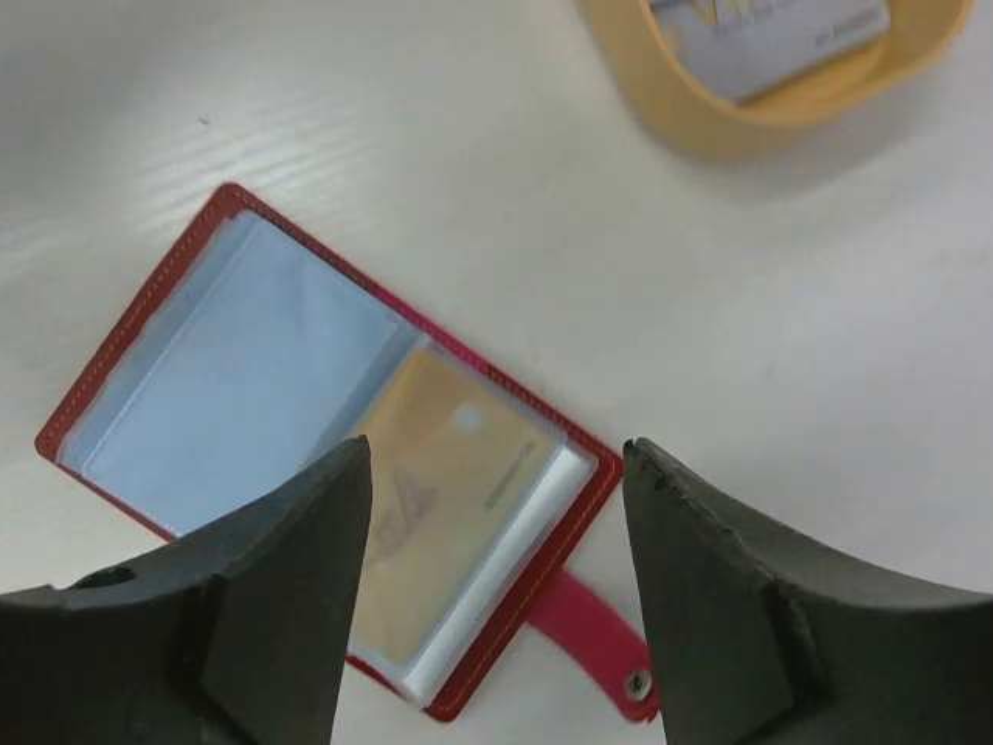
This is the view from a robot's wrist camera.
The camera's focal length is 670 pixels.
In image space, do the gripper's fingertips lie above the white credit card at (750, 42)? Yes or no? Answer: No.
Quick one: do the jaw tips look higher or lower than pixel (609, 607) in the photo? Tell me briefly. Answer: The jaw tips are higher in the photo.
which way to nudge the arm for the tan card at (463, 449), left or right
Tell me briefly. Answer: Left, as far as I can tell.
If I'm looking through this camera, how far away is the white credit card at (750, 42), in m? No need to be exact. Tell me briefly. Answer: About 0.22 m from the camera.
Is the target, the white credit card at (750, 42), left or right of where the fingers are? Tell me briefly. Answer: right
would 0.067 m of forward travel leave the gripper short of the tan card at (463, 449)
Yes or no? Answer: No
